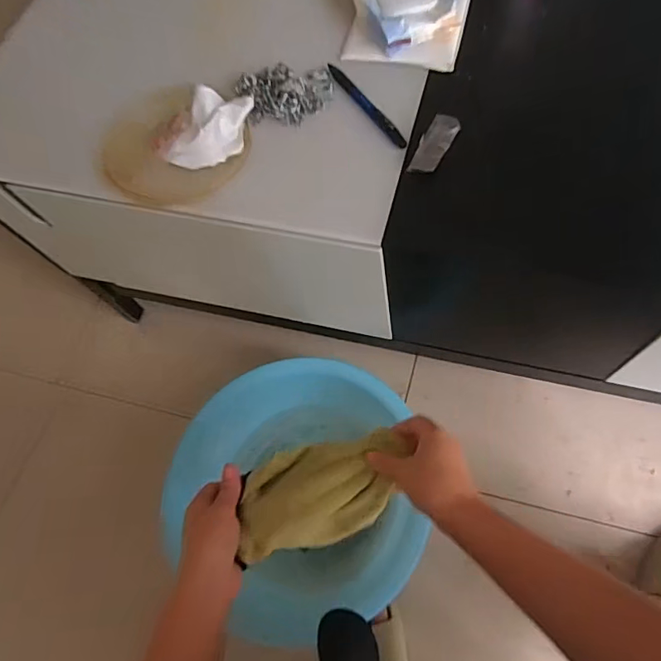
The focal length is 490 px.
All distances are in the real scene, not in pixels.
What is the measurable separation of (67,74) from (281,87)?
10.80 inches

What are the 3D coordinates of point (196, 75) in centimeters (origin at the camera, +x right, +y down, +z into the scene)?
(-15.8, -30.9, 62.2)

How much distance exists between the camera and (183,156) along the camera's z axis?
485 millimetres

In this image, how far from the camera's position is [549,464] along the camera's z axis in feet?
2.41

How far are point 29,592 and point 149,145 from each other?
3.309 ft

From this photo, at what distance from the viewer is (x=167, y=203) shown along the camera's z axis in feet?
1.66

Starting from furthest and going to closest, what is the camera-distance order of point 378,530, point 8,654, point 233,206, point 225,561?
point 8,654 → point 378,530 → point 233,206 → point 225,561

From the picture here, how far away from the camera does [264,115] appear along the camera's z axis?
515 millimetres

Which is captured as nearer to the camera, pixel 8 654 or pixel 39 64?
pixel 39 64

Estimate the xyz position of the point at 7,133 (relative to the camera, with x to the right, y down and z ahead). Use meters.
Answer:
(-0.357, -0.220, 0.602)

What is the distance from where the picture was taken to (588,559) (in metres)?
0.68

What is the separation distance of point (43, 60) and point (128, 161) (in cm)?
22.5

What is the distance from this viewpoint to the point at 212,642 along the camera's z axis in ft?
1.22

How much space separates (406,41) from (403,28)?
1.2cm

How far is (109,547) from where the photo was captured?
1172mm

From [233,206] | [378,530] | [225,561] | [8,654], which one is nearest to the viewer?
[225,561]

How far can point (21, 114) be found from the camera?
604 mm

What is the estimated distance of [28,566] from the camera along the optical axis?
41.91 inches

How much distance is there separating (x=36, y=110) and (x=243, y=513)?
509mm

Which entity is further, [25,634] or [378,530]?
[25,634]

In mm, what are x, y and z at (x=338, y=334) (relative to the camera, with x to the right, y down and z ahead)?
(15, 7, 705)

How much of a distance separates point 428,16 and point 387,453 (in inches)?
17.85
